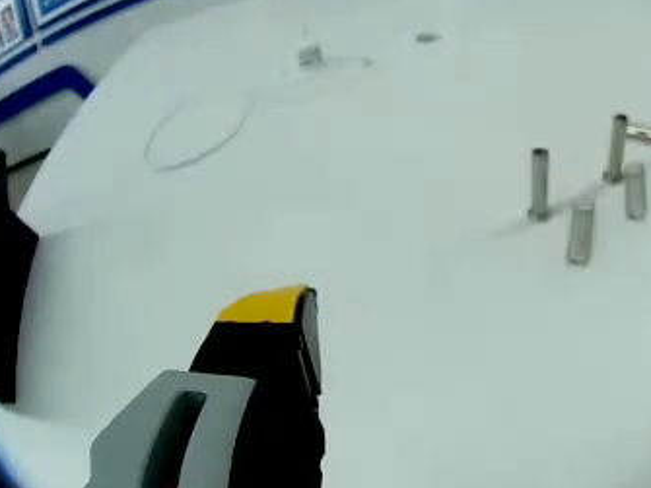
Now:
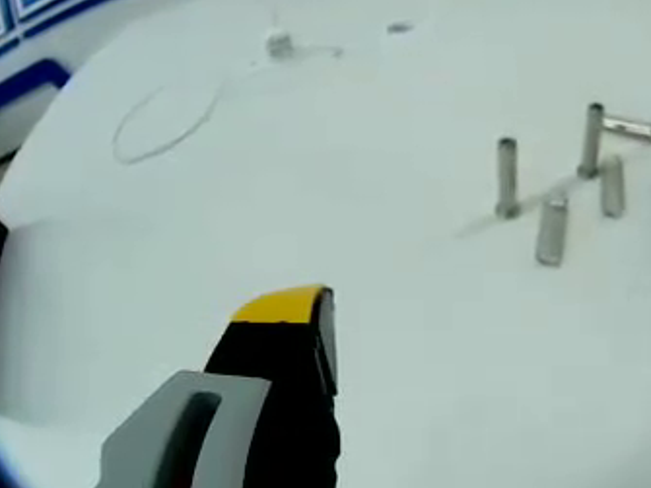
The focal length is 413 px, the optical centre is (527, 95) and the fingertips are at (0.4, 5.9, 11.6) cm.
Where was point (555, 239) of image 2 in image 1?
[583, 241]
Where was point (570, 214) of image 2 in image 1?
[596, 218]
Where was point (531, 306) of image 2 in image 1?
[557, 307]
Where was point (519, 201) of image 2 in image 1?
[550, 205]
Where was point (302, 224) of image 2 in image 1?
[339, 230]
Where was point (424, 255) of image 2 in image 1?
[460, 258]
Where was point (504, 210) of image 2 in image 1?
[536, 214]
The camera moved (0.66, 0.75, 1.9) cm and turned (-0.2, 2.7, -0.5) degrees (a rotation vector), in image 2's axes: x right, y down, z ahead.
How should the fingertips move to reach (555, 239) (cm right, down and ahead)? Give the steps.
Match in image 1: (583, 241)
Lens distortion: small
Corrected for the turn = (583, 241) rotated by (0.2, -2.7, 0.5) degrees = (562, 239)
Parallax in x = 562 - 555 = 7 px, too small to triangulate
Depth by eye ≈ 24.6 cm
Right of the camera ≈ 1.7 cm
Down from the camera ≈ 8.9 cm
From the fingertips = (right, down, depth) - fingertips = (1.7, 8.9, 24.6) - (0.4, 5.9, 11.6) = (1.3, 3.0, 13.0) cm
Between the fingers? no
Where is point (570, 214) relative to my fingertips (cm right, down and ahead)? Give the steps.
Match in image 1: (596, 218)
Lens distortion: small
Corrected for the turn = (596, 218) rotated by (0.2, -2.7, 0.5) degrees = (575, 216)
Parallax in x = 575 - 570 = 5 px, too small to triangulate
Depth by eye ≈ 26.7 cm
Right of the camera ≈ 2.9 cm
Down from the camera ≈ 8.0 cm
From the fingertips = (right, down, depth) - fingertips = (2.9, 8.0, 26.7) - (0.4, 5.9, 11.6) = (2.5, 2.1, 15.1) cm
Between the fingers? no
